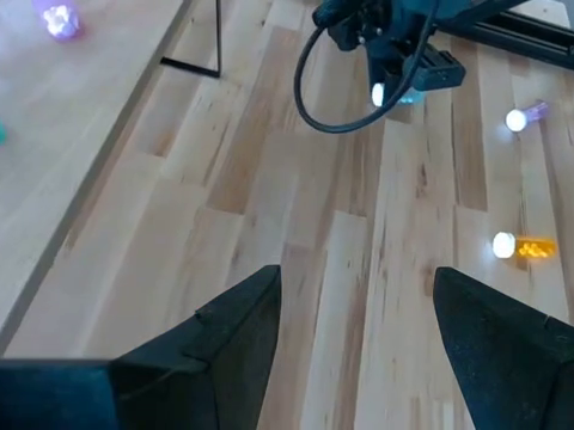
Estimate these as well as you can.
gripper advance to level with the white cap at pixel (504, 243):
28.7cm
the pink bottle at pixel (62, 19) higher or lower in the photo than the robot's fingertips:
higher
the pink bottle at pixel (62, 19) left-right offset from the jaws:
left: 18.5cm
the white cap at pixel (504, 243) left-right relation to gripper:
right
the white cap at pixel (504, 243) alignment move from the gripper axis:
right: 17.7cm / down: 11.2cm
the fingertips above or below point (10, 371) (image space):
above
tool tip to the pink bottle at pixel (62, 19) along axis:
18.2cm
